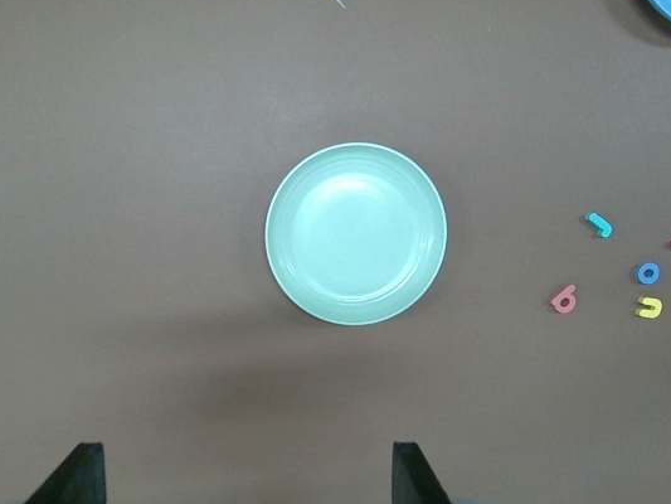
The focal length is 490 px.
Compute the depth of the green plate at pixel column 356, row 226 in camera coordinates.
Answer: Roughly 0.543 meters
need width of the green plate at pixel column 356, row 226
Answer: Roughly 0.196 meters
